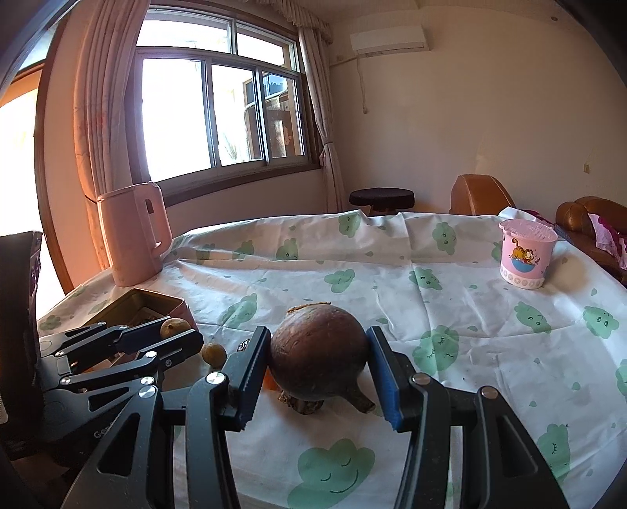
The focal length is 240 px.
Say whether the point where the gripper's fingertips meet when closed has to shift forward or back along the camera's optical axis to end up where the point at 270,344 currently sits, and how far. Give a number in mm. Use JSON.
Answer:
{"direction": "back", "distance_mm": 20}

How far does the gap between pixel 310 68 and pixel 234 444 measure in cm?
260.8

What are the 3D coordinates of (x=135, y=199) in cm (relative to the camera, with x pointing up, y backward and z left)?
(15.0, -38.9, 38.5)

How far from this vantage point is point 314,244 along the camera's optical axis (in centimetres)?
43.4

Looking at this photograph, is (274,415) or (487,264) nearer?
(274,415)

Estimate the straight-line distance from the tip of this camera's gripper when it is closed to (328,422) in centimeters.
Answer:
8.3

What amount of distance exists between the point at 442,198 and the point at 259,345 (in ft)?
8.145

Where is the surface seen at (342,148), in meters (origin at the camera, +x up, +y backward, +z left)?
(1.315, -2.377, -0.284)

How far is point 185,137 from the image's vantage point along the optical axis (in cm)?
118.1

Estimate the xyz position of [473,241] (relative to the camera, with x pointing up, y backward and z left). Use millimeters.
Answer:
(49, -357, -277)

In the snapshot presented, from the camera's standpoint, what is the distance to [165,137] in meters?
1.060

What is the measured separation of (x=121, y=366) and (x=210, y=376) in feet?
0.254

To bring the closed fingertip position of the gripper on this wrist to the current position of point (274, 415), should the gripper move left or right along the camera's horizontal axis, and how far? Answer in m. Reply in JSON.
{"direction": "left", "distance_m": 0.034}

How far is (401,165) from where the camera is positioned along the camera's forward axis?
2.166 meters

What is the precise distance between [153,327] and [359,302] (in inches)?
9.06

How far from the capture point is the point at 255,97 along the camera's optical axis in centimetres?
155.1

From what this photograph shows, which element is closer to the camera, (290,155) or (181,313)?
(181,313)

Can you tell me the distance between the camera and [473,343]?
196 mm

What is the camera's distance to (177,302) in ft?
0.866

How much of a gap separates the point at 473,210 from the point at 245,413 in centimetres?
130.2

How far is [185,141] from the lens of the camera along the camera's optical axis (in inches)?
46.91

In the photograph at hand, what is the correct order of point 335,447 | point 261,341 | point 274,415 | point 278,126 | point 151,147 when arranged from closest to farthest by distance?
1. point 261,341
2. point 335,447
3. point 274,415
4. point 151,147
5. point 278,126

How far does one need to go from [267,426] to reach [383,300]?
200 millimetres

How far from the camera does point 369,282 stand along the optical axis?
332 millimetres

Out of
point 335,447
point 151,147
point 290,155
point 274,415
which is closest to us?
point 335,447

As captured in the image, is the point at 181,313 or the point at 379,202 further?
the point at 379,202

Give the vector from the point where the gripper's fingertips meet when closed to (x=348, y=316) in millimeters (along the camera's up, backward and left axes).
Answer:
(15, 19, -14)
